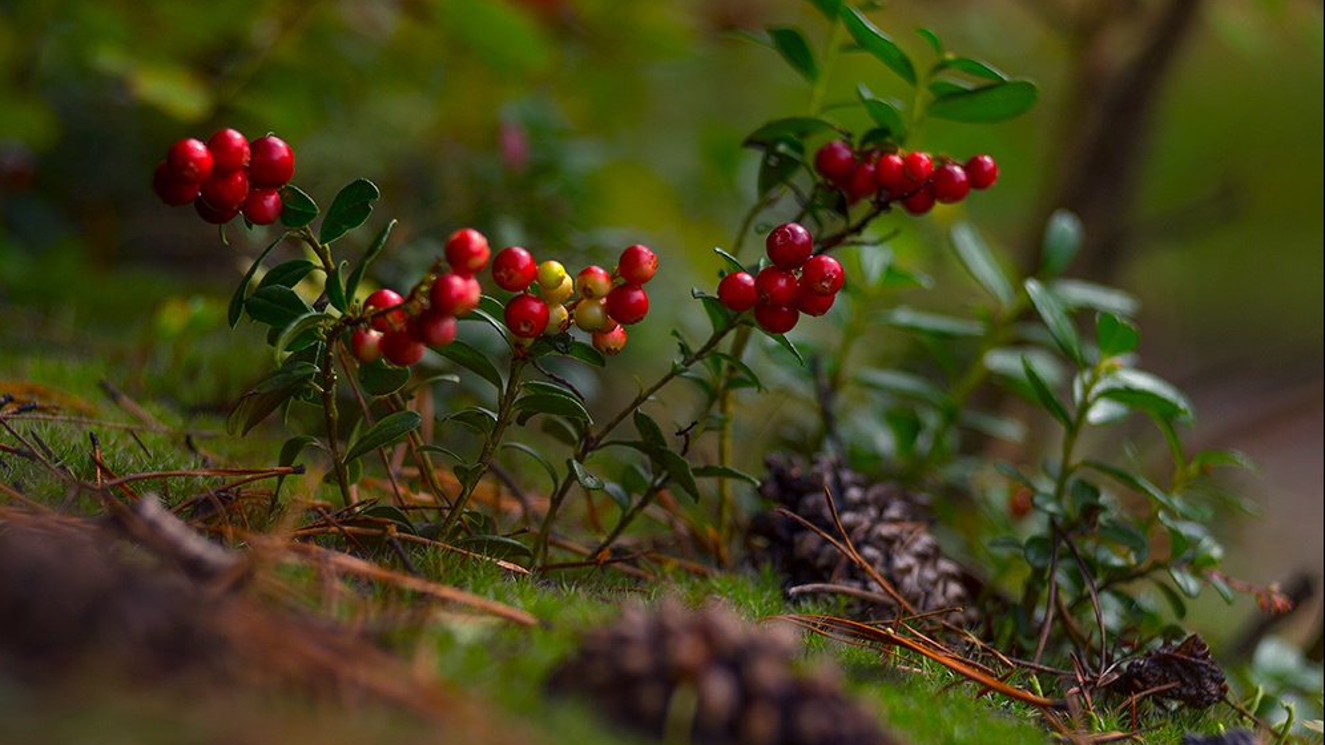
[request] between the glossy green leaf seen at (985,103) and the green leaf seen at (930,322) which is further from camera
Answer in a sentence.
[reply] Of the glossy green leaf seen at (985,103) and the green leaf seen at (930,322), the camera is farther from the green leaf.
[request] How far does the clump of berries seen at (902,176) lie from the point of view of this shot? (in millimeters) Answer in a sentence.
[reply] From the lens, the clump of berries seen at (902,176) is about 235 mm away.
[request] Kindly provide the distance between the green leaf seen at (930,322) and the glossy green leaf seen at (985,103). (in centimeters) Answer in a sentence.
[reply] Going straight from the green leaf seen at (930,322) to the glossy green leaf seen at (985,103) covers 5.8 cm.
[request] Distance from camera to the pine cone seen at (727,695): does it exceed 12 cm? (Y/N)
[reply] Y
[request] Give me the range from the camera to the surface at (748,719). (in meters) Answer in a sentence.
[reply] The surface at (748,719) appears at a camera distance of 0.169 m.
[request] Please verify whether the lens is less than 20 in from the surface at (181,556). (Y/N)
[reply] Y
